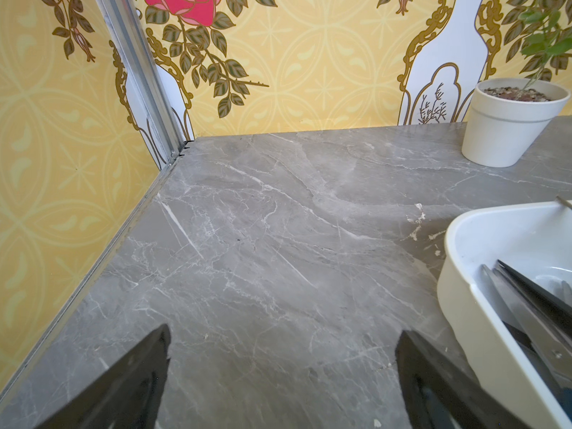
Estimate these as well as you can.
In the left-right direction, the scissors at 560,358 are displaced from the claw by 175 mm to the right.
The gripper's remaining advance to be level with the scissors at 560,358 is 31 mm.
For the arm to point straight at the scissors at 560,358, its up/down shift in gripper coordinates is 58 mm down.
